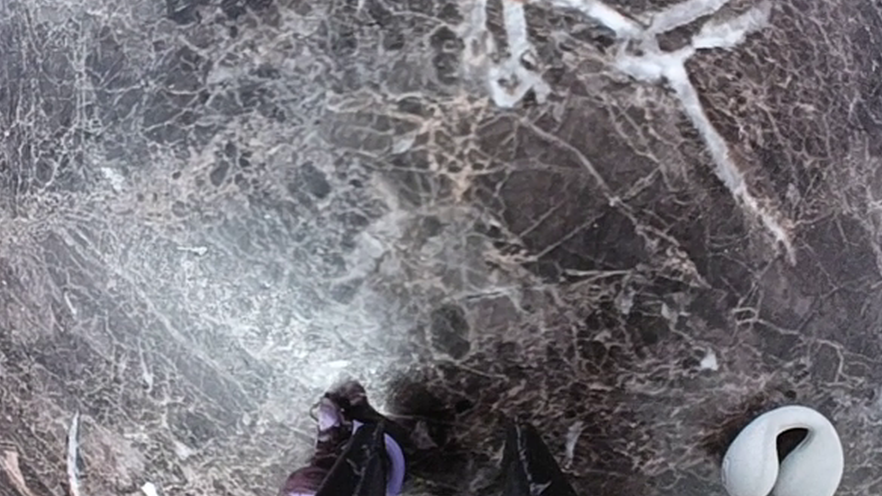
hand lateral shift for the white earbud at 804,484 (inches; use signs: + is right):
2.9
